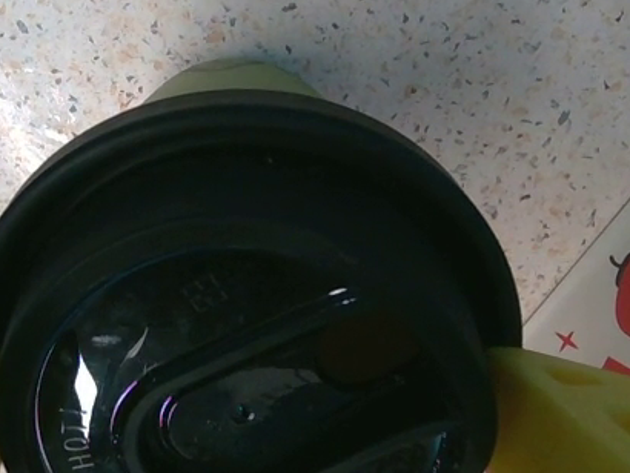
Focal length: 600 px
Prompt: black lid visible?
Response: yes

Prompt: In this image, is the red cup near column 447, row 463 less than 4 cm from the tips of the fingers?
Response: not in this picture

